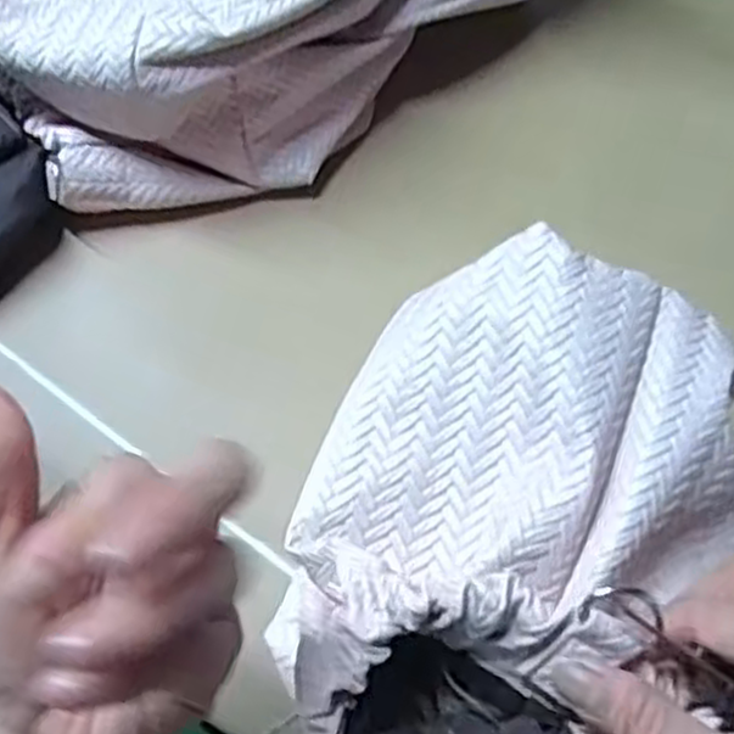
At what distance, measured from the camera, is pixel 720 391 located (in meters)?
0.360

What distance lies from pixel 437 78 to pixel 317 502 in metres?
0.336

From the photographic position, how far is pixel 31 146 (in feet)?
1.554

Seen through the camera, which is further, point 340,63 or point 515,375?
point 340,63

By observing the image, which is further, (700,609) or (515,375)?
(515,375)

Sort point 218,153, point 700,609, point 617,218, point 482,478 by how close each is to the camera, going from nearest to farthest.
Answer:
1. point 700,609
2. point 482,478
3. point 218,153
4. point 617,218

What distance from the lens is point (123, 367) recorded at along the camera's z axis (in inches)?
19.23

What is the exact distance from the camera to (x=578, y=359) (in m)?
0.355

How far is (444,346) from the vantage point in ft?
1.227

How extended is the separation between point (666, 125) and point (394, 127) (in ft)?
0.529

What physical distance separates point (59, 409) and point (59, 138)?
145 millimetres

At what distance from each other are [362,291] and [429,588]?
25.6cm

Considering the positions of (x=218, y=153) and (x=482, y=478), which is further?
(x=218, y=153)

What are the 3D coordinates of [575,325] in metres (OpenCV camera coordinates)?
(0.076, -0.016, 0.360)

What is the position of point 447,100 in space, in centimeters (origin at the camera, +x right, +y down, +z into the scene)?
(4.7, -16.7, 58.1)

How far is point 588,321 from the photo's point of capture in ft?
1.184

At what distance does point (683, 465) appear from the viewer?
0.349 meters

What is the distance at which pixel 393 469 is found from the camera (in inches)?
14.37

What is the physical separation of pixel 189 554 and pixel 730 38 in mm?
537

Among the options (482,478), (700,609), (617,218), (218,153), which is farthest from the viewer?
(617,218)

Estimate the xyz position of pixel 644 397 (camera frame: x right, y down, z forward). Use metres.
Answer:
(0.101, 0.011, 0.361)

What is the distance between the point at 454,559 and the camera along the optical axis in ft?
1.173

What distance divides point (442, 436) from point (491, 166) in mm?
228
